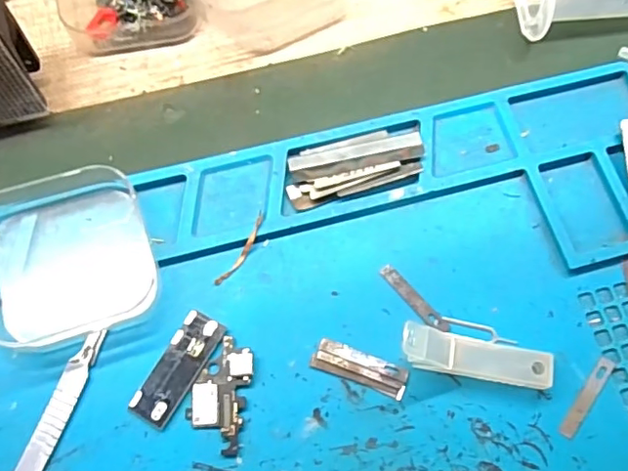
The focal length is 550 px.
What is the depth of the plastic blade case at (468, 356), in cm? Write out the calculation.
Edge pixels: (401, 341), (553, 377)
True size ≈ 5.7 cm
Size in the image = sqrt((553 - 401)^2 + (377 - 341)^2) = 156 px
Depth = focal length * true size / size in the image = 550 * 5.7 / 156 = 20.1 cm
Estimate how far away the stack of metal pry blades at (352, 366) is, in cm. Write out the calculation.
Edge pixels: (315, 351), (406, 386)
True size ≈ 3.7 cm
Size in the image = sqrt((406 - 315)^2 + (386 - 351)^2) = 97 px
Depth = focal length * true size / size in the image = 550 * 3.7 / 97 = 21.0 cm
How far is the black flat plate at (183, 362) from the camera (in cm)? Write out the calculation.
Edge pixels: (210, 318), (143, 420)
True size ≈ 4.6 cm
Size in the image = sqrt((210 - 143)^2 + (420 - 318)^2) = 122 px
Depth = focal length * true size / size in the image = 550 * 4.6 / 122 = 20.7 cm
